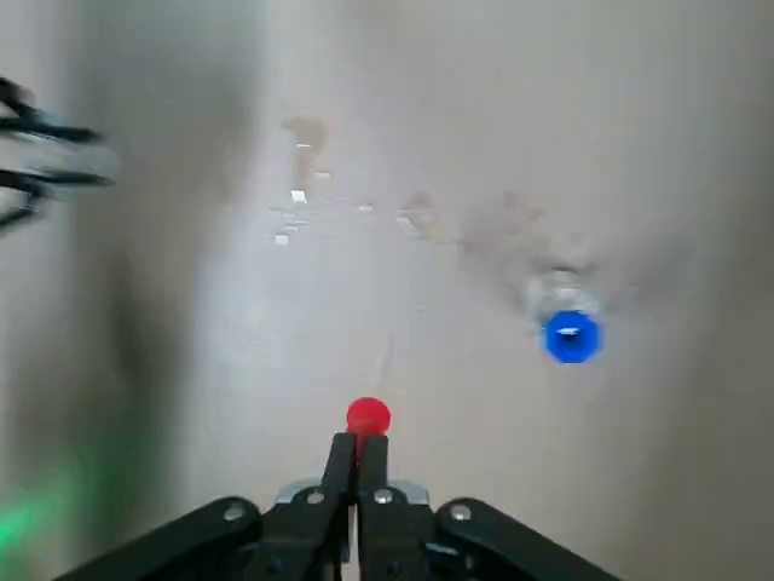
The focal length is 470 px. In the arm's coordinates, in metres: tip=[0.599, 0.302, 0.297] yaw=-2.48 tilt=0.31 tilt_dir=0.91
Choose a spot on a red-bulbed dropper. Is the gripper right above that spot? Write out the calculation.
Red-bulbed dropper: pixel (369, 415)
Going straight down, the gripper lands at: (475, 293)
Offset right in the picture ~ -0.003 m
Offset up in the picture ~ 0.007 m (measured parallel to the ground, though from here the point appears below the landing spot)
Picture right, in the arm's axes = (cos(yaw), sin(yaw)) = (cos(-2.48), sin(-2.48)) = (-0.789, -0.614)
Picture up, in the arm's axes = (-sin(yaw), cos(yaw)) = (0.614, -0.789)
Move = offset right * picture right + offset up * picture up = -0.003 * (-0.789, -0.614) + 0.007 * (0.614, -0.789) = (0.007, -0.004) m
New position = tip + move = (0.599, 0.302) + (0.007, -0.004) = (0.606, 0.298) m
Distance to move = sqrt(0.007**2 + (-0.004)**2) = 0.008 m
Lined up (within 0.02 m)? 0.008 < 0.02, so yes
